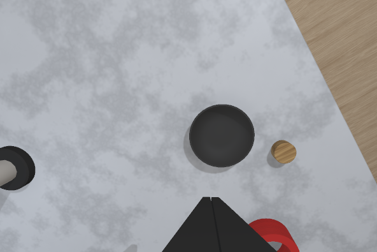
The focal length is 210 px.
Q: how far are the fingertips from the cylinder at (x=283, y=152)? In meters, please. About 0.303 meters straight-line.
